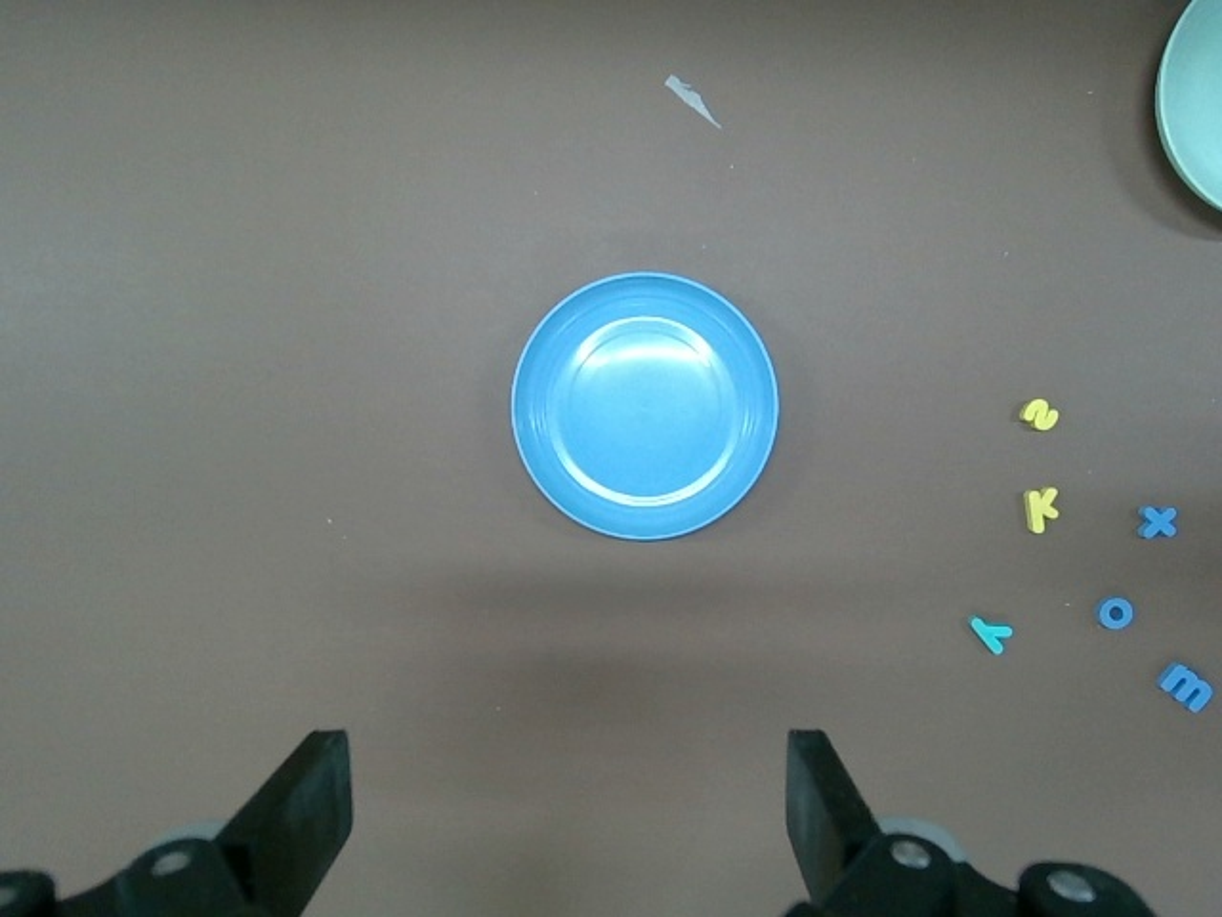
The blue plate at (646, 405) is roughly 7.7 inches across.
